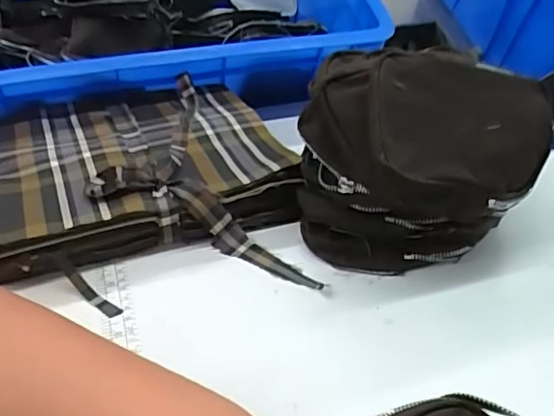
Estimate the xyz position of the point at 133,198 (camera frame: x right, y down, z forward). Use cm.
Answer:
(-11.0, -0.7, 41.9)

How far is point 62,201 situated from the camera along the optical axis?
0.423m

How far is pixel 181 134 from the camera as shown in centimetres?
50.2

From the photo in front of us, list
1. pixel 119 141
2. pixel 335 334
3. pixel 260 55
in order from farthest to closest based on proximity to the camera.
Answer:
pixel 260 55, pixel 119 141, pixel 335 334

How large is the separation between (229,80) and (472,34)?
0.604 metres

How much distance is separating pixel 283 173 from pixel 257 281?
3.80 inches

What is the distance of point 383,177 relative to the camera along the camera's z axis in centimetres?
37.3

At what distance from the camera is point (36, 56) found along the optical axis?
598 mm

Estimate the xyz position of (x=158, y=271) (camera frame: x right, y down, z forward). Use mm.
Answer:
(-89, 47, 410)

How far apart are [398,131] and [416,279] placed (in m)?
0.109

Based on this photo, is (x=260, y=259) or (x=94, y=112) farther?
(x=94, y=112)

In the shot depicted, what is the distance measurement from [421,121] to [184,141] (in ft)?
0.696

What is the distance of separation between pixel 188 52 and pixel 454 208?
0.324m

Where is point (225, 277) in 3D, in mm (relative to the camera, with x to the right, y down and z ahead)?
(-38, 51, 405)

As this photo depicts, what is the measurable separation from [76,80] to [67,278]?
246 mm

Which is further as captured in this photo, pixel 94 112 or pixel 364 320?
pixel 94 112

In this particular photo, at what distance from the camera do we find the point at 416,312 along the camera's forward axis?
37.2 cm

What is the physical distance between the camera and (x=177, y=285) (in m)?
0.399

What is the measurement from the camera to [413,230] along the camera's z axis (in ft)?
1.352

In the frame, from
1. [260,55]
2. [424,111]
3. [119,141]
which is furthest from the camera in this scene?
[260,55]

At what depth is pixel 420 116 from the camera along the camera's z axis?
395 millimetres

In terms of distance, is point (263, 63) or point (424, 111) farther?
point (263, 63)

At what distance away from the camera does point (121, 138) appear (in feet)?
1.608
